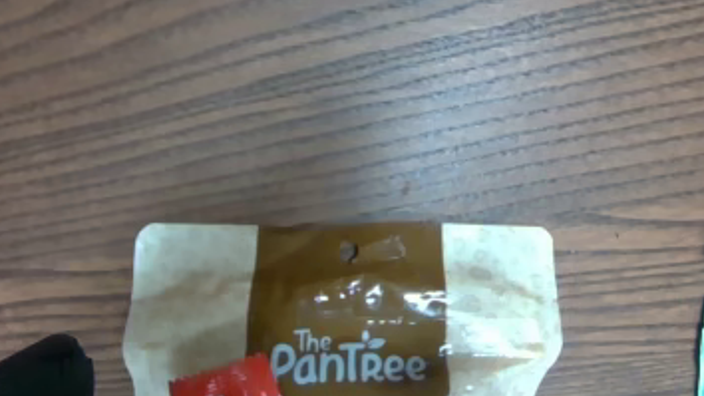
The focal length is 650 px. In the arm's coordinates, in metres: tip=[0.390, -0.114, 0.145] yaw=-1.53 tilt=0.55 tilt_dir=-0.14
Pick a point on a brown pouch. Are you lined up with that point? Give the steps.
Brown pouch: pixel (345, 323)
Going straight down, the gripper lands at: (377, 269)
Gap right in the image ≈ -0.011 m
Gap up in the image ≈ -0.019 m
Image right, in the arm's axes = (cos(yaw), sin(yaw)) = (cos(-1.53), sin(-1.53)) = (0.041, -0.999)
Image up, in the arm's axes = (-sin(yaw), cos(yaw)) = (0.999, 0.041)
Move = gap right * image right + gap up * image up = -0.011 * (0.041, -0.999) + (-0.019) * (0.999, 0.041) = (-0.019, 0.010) m
Target = tip + move = (0.390, -0.114) + (-0.019, 0.010) = (0.371, -0.104) m
Distance to move = sqrt((-0.019)^2 + 0.010^2) = 0.021 m
Lined up (within 0.02 m)? 0.021 >= 0.02, so no
